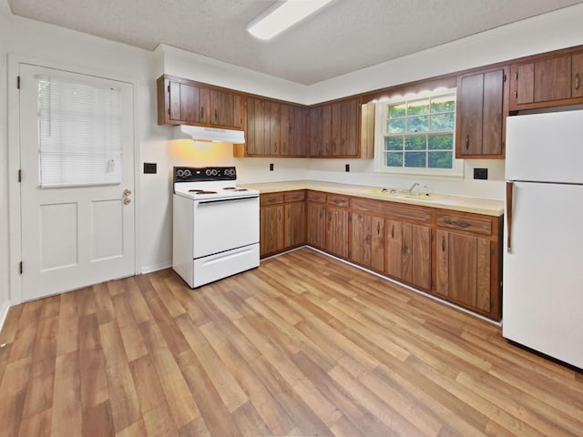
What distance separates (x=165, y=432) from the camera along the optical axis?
141cm

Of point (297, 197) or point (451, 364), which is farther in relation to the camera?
point (297, 197)

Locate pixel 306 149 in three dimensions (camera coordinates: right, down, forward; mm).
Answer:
(229, -1048, 4523)

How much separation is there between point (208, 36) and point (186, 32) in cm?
20

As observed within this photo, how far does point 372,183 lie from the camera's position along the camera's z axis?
4.00 metres

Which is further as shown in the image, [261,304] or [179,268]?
[179,268]

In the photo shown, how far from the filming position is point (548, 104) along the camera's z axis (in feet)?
7.44

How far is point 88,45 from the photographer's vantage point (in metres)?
2.80

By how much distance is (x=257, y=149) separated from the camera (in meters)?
3.95

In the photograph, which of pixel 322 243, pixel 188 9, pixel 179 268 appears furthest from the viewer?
pixel 322 243

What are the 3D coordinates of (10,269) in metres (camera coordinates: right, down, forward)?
(-2.44, 0.45, 2.57)

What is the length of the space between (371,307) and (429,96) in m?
2.42

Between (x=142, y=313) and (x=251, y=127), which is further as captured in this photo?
(x=251, y=127)

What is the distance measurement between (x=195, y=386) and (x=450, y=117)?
134 inches

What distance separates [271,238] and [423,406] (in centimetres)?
258

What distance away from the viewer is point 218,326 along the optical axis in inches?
91.7

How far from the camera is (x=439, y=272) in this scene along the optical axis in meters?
2.73

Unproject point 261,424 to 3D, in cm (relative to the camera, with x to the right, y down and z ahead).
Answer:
(-15, 102, 147)

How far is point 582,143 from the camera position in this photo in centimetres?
171

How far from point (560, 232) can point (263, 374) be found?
6.64 feet

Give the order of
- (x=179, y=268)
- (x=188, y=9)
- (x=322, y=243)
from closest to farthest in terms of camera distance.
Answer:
1. (x=188, y=9)
2. (x=179, y=268)
3. (x=322, y=243)

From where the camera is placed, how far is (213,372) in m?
1.82

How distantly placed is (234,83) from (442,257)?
300cm
